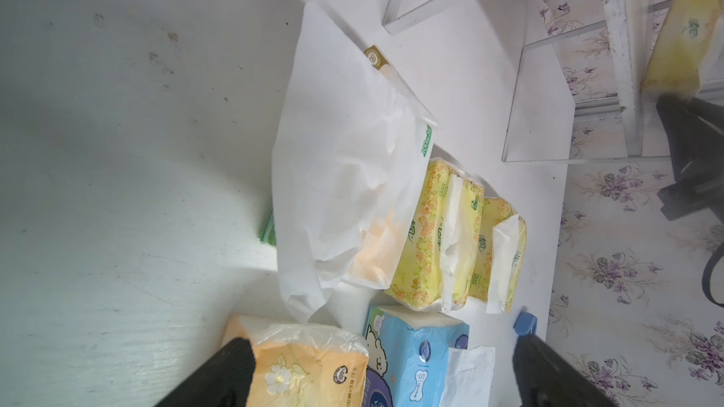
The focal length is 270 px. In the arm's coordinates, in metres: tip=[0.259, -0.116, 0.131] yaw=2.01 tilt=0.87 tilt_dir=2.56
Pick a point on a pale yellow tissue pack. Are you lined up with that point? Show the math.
Pale yellow tissue pack: pixel (441, 245)
Where the gripper would land if lowered straight down: (311, 302)
Gap right in the picture: about 0.143 m
Gap up in the picture: about -0.003 m
Picture right, in the arm's axes = (cos(yaw), sin(yaw)) = (cos(2.01), sin(2.01)) = (-0.425, 0.905)
Picture up, in the arm's axes = (-sin(yaw), cos(yaw)) = (-0.905, -0.425)
Move = gap right * picture right + gap up * picture up = 0.143 * (-0.425, 0.905) + (-0.003) * (-0.905, -0.425) = (-0.058, 0.131) m
Target = tip + move = (0.259, -0.116) + (-0.058, 0.131) = (0.201, 0.015) m
Distance to move = sqrt((-0.058)^2 + 0.131^2) = 0.143 m
Lined up (within 0.02 m)? 0.143 >= 0.02, so no
